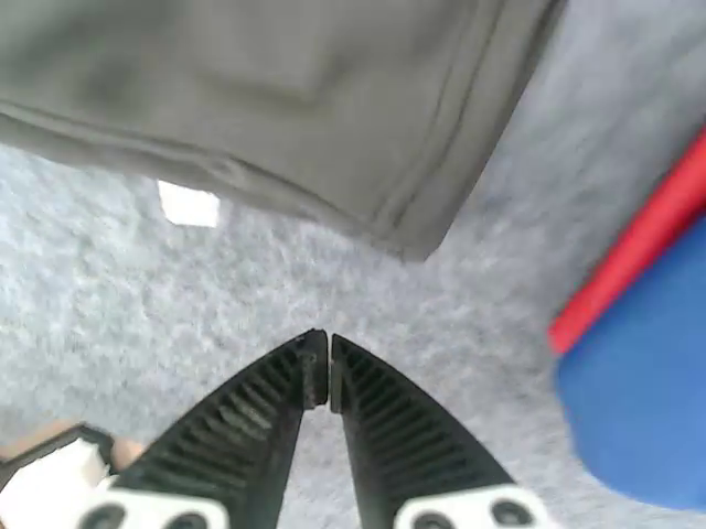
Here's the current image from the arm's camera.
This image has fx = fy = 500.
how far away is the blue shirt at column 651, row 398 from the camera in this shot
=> Roughly 13.2 cm from the viewpoint.
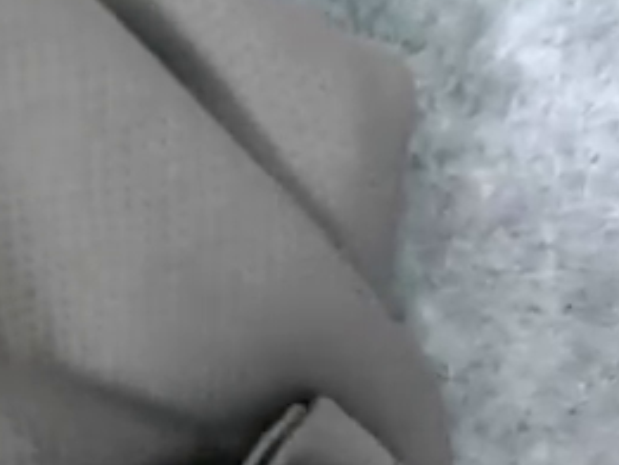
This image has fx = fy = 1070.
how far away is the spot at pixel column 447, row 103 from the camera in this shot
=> Roughly 12.1 cm from the viewpoint.
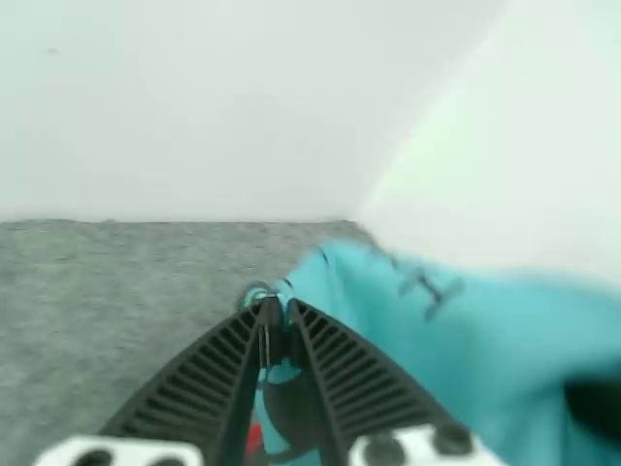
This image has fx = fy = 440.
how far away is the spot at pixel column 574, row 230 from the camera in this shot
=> Roughly 44.8 cm from the viewpoint.
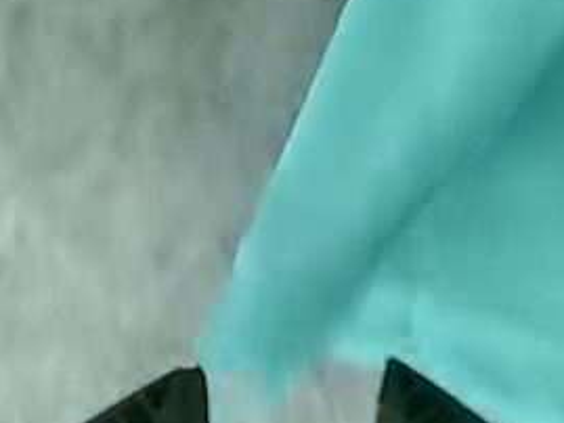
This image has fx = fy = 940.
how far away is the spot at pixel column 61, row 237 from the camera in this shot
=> Roughly 18.0 cm from the viewpoint.
